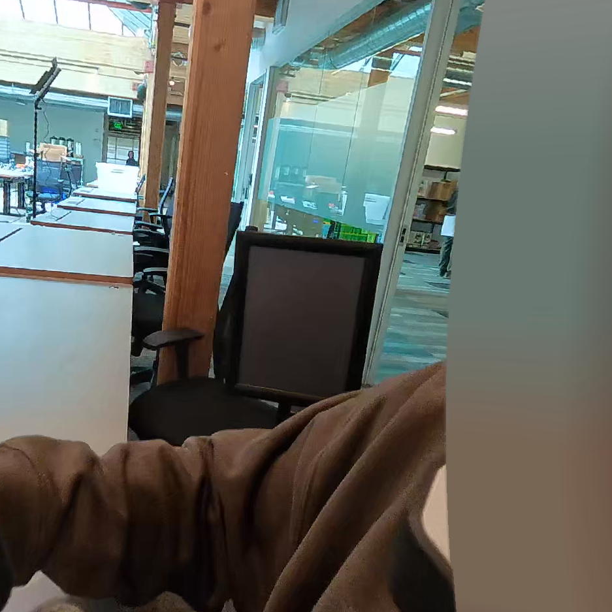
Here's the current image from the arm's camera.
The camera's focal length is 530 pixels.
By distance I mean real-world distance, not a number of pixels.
Between the spot at (9,446) and the spot at (336,386), the distance is 0.7 m.
The distance between the lens and the spot at (336,386) is 1.0 m.
The z-distance from the camera to the spot at (9,446) is 0.4 m.
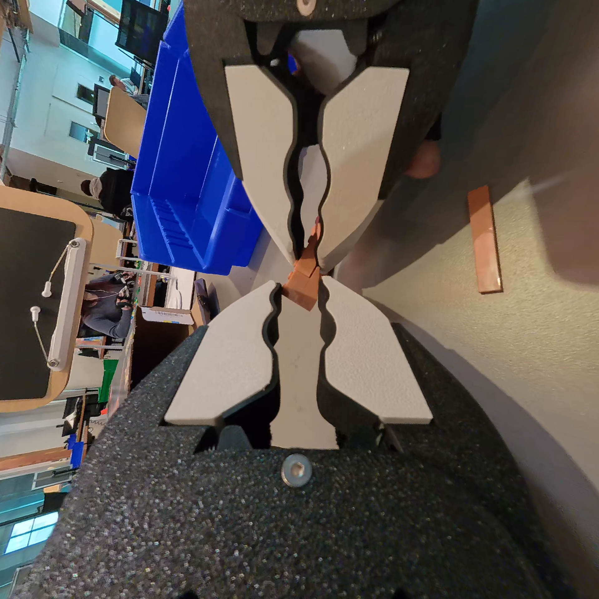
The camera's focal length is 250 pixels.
Between the spot at (194,16) and the spot at (267,240), the distance is 0.2 m.
The distance between the lens and the spot at (523,264) is 0.1 m.
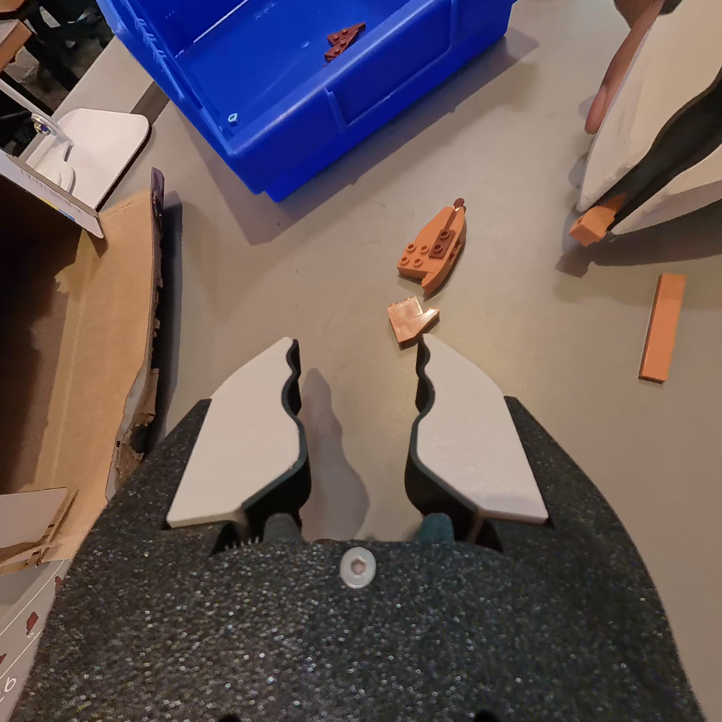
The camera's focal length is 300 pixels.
Between the spot at (604,595) and the spot at (236,35), the distance is 0.5 m.
